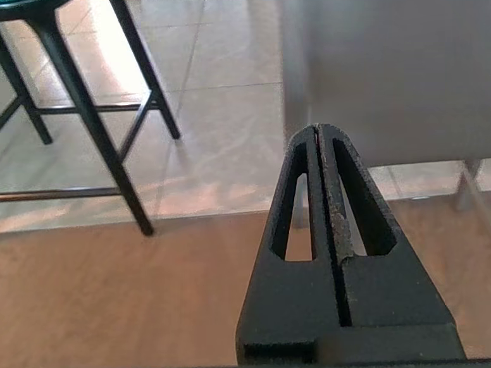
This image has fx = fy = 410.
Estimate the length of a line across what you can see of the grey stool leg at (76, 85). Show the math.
Real size ≈ 42.2 cm
Edges: (39, 16), (138, 198)
Apparent size = √((138 − 39)² + (198 − 16)²) = 207 px
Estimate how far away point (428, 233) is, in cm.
94.2
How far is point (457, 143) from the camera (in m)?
0.316
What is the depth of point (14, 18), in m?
0.649
